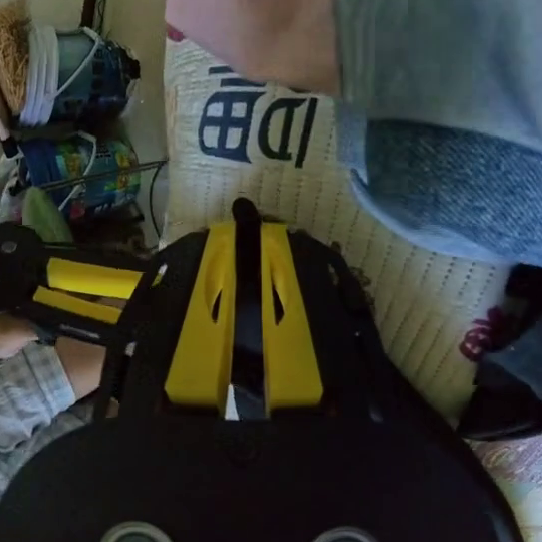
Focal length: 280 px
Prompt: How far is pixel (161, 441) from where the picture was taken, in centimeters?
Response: approximately 4.8 centimeters

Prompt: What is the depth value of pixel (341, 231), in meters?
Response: approximately 0.107 meters

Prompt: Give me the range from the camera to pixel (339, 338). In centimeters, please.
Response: approximately 7.7 centimeters

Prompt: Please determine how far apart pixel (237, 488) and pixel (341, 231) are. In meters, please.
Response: approximately 0.089 meters

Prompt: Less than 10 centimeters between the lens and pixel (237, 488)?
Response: yep

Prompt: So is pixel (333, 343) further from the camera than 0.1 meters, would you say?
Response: nope

